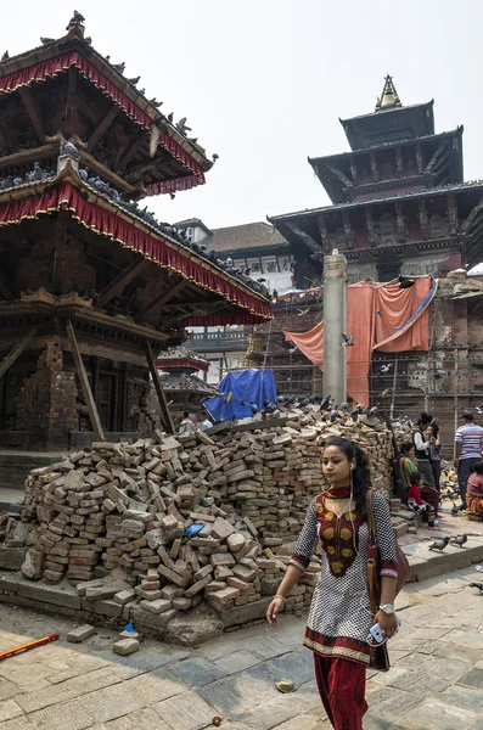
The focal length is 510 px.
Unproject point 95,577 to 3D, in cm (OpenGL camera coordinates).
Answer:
(-146, -212, -511)

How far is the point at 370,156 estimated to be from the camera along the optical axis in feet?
92.0

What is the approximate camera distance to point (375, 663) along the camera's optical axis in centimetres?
269

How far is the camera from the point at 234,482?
21.1ft

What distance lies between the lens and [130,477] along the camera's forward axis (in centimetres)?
576

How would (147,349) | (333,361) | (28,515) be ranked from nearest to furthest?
(28,515) < (147,349) < (333,361)

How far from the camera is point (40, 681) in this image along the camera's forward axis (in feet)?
11.8

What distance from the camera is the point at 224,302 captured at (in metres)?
10.4

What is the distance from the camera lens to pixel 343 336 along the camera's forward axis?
47.2 ft

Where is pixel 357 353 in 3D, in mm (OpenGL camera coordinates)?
(4779, 478, -21188)

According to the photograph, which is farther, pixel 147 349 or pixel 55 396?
pixel 147 349

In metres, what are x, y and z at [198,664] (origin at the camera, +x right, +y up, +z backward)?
(-0.33, -2.30, -3.92)

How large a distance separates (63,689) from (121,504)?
1874 mm

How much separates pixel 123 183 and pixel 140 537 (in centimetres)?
754

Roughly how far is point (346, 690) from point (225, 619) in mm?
2190

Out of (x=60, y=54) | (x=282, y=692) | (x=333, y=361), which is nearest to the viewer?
(x=282, y=692)

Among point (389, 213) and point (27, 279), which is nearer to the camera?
point (27, 279)

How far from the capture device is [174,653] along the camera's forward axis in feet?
13.4

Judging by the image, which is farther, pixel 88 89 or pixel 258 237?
pixel 258 237

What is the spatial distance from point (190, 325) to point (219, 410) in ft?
17.8

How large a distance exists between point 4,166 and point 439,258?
20930 millimetres

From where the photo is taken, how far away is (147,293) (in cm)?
1051

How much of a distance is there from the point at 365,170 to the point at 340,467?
29.3 meters
